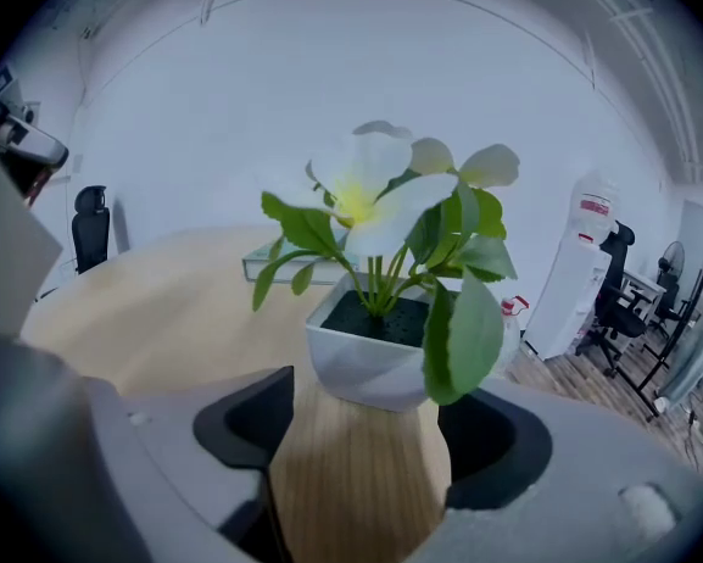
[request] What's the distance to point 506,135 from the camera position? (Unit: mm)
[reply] 575 mm
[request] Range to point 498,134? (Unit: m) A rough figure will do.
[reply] 0.58 m
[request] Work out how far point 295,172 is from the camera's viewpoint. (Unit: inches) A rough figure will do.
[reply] 28 in
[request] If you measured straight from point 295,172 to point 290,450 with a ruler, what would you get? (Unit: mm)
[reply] 880 mm
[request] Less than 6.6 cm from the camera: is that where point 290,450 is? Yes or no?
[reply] No
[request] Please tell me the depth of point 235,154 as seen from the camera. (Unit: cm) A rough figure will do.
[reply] 68 cm
